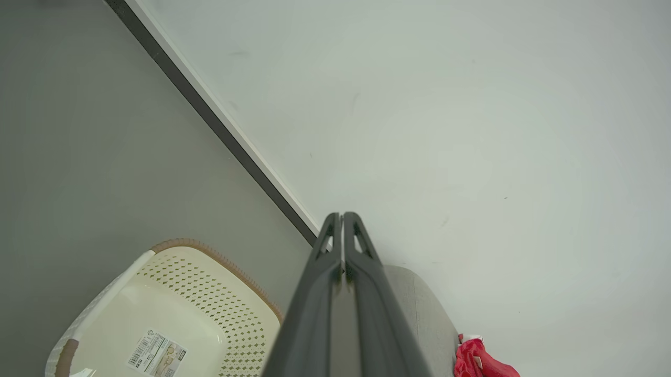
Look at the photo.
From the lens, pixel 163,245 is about 33 cm away.
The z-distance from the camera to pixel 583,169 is 58 cm.
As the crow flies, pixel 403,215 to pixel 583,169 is 44 cm.
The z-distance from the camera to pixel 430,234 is 78 cm.
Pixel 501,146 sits 59 cm from the camera.
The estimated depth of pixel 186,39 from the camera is 56 cm.
